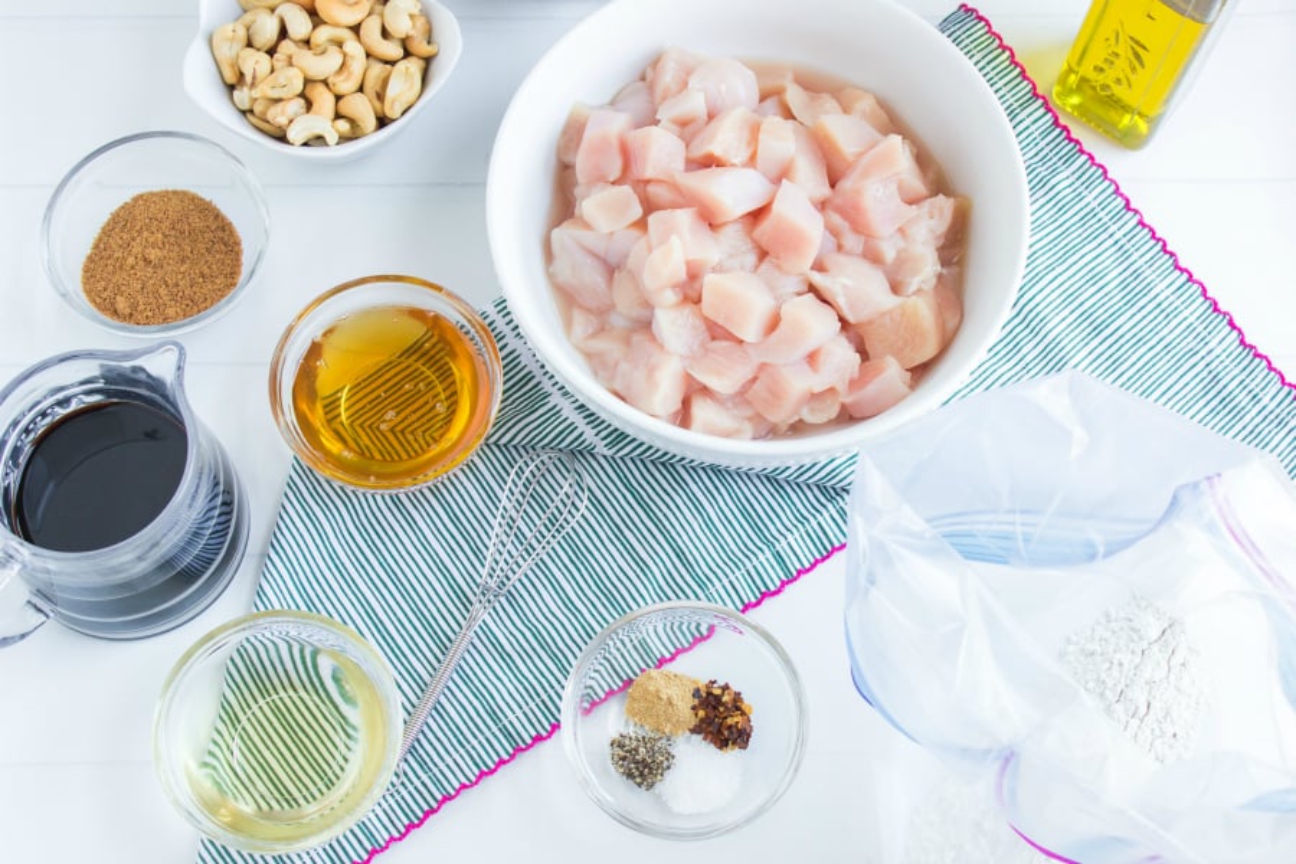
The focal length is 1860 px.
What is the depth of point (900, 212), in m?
0.69
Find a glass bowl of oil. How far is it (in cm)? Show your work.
Position in the image: (277, 732)
Edges: (167, 792), (389, 668)
Apparent size = sqrt((389 - 167)^2 + (792 - 668)^2) = 254 px
True size ≈ 9.6 cm
Distance = focal length * true size / apparent size = 1860 * 9.6 / 254 = 70.3 cm
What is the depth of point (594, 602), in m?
0.72
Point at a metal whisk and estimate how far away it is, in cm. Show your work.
Position in the image: (513, 552)
Edges: (401, 756), (568, 454)
Apparent size = sqrt((568 - 401)^2 + (756 - 454)^2) = 345 px
True size ≈ 13.4 cm
Distance = focal length * true size / apparent size = 1860 * 13.4 / 345 = 72.2 cm
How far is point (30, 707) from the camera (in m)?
0.71
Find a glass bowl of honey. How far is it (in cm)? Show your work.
Position in the image: (385, 382)
Edges: (272, 402), (500, 362)
Apparent size = sqrt((500 - 272)^2 + (402 - 362)^2) = 231 px
True size ≈ 9.1 cm
Distance = focal length * true size / apparent size = 1860 * 9.1 / 231 = 73.3 cm
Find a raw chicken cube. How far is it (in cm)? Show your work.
Position in the image: (725, 192)
Edges: (680, 190), (774, 193)
Apparent size = sqrt((774 - 680)^2 + (193 - 190)^2) = 94 px
True size ≈ 3.4 cm
Distance = focal length * true size / apparent size = 1860 * 3.4 / 94 = 67.3 cm
